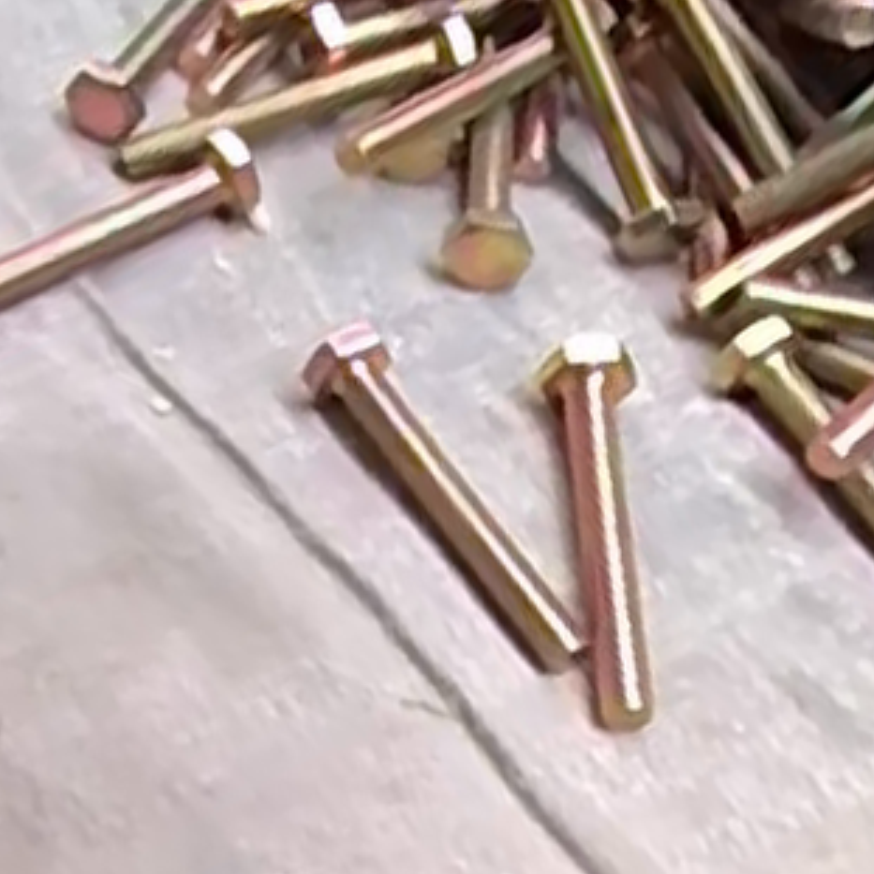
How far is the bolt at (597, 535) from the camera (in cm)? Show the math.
Opposite edges: (585, 335), (607, 732)
True span ≈ 6.0 cm
Span in pixels = √((607 − 585)² + (732 − 335)²) = 398 px
Focal length ≈ 1820 px
Distance from the camera = focal length × true span / span in pixels = 1820 × 6.0 / 398 = 27.4 cm
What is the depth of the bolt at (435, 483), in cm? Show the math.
Opposite edges: (328, 338), (559, 676)
True span ≈ 6.3 cm
Span in pixels = √((559 − 328)² + (676 − 338)²) = 409 px
Distance from the camera = focal length × true span / span in pixels = 1820 × 6.3 / 409 = 28.0 cm
